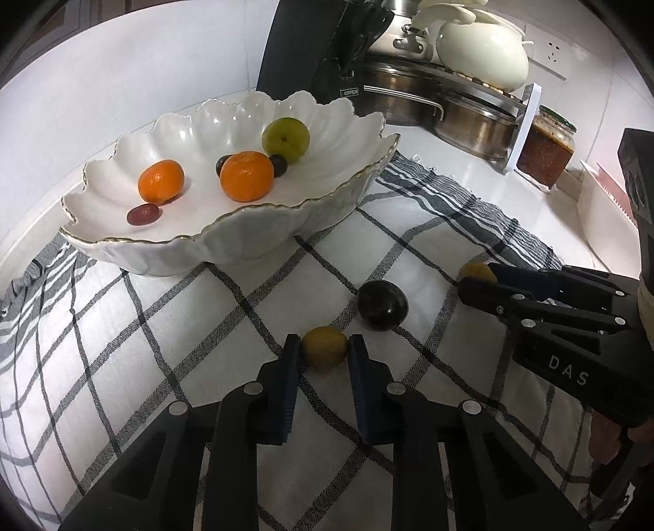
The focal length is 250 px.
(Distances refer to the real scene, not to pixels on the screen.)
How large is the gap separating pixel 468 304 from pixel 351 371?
0.309ft

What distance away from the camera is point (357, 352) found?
10.1cm

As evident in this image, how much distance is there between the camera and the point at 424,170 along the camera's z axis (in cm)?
26.3

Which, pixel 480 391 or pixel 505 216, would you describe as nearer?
pixel 480 391

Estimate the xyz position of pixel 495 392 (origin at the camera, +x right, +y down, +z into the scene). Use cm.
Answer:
(10.1, 6.8, 11.2)

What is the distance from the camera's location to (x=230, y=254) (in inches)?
4.70

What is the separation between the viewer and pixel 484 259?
0.587 feet

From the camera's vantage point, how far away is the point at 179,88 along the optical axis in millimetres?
236

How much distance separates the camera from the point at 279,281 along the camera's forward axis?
0.16 m

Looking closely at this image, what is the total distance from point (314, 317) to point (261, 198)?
114mm

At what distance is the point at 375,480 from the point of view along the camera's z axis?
8.8cm

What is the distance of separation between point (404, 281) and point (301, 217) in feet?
0.28

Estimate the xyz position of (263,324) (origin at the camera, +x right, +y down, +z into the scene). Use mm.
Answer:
(-34, 26, 138)

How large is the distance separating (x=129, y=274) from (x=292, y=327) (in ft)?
0.46

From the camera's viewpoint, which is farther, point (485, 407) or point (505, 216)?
point (505, 216)

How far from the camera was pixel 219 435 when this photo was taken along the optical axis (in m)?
0.05

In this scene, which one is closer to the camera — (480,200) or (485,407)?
(485,407)

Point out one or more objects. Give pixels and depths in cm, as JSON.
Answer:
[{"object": "dark plum", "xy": [382, 304], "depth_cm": 12.7}, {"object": "scalloped white bowl", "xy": [253, 241], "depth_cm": 11.4}, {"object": "checked cloth", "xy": [163, 335], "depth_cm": 12.8}, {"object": "small yellow fruit", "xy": [325, 348], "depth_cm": 11.2}]
